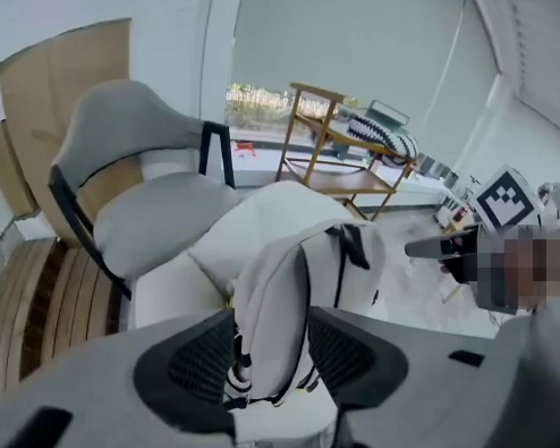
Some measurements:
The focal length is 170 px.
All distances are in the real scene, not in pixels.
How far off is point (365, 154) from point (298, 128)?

22.9 inches

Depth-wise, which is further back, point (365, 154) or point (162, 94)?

Point (365, 154)

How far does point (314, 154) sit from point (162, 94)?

24.0 inches

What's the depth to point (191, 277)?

13.7 inches

